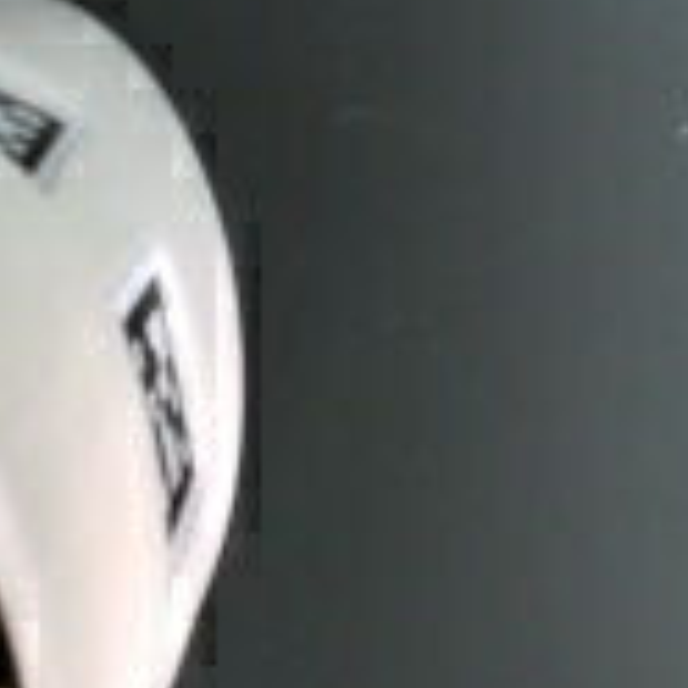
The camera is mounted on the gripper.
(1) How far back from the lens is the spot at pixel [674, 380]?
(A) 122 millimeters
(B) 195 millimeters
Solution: (B)
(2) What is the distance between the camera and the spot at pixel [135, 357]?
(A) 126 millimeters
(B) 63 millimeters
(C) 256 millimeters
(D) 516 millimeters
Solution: (A)
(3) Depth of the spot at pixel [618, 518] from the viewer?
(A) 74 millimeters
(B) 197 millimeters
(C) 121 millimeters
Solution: (B)
